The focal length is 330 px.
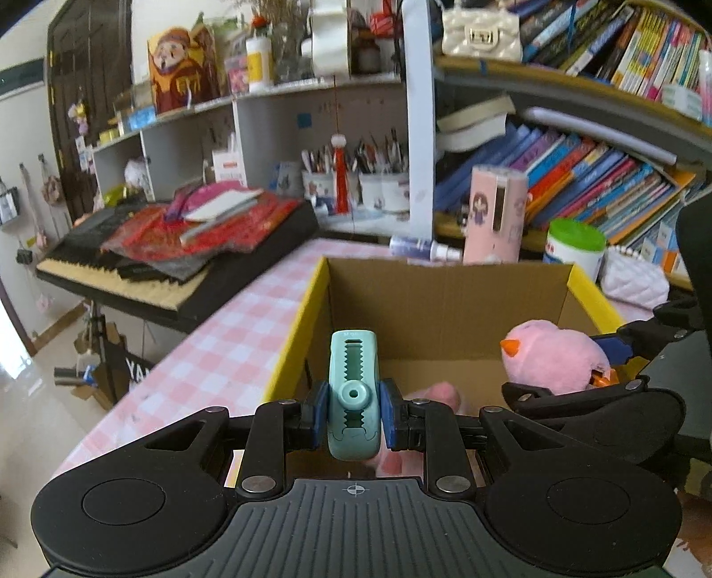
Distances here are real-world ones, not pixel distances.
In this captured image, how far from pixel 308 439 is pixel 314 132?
88.7cm

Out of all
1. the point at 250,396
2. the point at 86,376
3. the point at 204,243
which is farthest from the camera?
the point at 86,376

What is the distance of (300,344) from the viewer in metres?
0.205

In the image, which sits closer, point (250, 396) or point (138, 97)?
point (250, 396)

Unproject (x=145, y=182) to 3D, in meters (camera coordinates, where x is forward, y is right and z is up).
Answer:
(0.875, -0.696, 0.407)

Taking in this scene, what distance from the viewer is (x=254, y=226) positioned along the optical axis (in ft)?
1.746

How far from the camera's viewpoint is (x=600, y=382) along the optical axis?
14.2 cm

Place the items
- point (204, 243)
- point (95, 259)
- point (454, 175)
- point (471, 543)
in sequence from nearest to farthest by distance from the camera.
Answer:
point (471, 543) < point (204, 243) < point (454, 175) < point (95, 259)

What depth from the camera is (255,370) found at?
33.8 centimetres

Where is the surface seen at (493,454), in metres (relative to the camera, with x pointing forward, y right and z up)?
(0.076, 0.035, -0.038)

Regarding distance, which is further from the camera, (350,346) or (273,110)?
(273,110)

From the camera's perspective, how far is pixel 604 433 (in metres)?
0.077

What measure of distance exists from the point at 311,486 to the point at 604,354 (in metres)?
0.174

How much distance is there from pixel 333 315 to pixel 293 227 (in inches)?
12.83

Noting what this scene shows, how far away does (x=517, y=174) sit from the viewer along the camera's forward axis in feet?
1.288

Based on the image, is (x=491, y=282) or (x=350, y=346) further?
(x=491, y=282)

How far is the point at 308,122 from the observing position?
80.4 cm

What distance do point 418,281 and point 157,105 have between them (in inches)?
31.40

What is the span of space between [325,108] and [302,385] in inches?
31.62

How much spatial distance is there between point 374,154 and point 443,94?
0.232 meters

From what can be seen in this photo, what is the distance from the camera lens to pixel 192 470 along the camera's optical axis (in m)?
0.060

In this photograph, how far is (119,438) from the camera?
25.3 cm

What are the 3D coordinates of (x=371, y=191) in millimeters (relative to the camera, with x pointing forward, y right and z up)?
(724, 31, 262)
